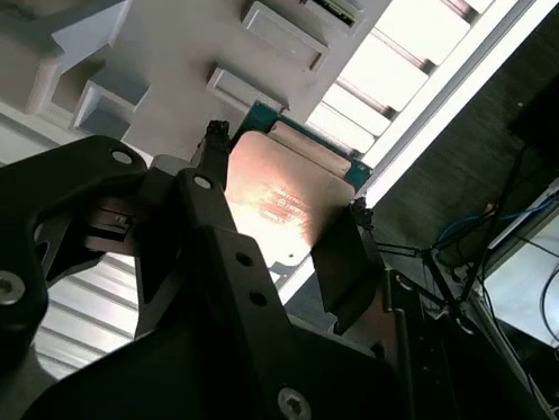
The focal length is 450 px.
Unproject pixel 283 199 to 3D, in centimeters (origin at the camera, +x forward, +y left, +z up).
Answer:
(15.3, -0.1, 0.3)

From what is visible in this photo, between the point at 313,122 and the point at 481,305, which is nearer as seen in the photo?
the point at 313,122

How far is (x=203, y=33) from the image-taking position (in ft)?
0.963

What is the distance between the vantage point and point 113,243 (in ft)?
0.352

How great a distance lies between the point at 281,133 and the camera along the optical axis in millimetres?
135

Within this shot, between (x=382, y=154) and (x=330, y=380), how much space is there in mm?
293

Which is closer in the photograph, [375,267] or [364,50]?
[375,267]

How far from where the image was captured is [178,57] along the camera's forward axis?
0.987ft

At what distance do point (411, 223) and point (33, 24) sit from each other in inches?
53.48

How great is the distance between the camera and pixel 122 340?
448mm

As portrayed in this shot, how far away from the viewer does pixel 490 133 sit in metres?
1.274

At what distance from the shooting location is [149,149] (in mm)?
335

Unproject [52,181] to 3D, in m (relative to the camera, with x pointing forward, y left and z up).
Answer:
(0.085, 0.045, 0.006)

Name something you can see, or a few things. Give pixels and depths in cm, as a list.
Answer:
- grey fixture (172,18): 28.8 cm
- cpu (283,213): 15.6 cm

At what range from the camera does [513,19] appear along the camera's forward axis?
1.012ft

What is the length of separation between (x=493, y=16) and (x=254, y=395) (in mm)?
322

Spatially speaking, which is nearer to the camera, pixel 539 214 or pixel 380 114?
pixel 380 114

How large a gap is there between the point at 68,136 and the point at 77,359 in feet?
0.842
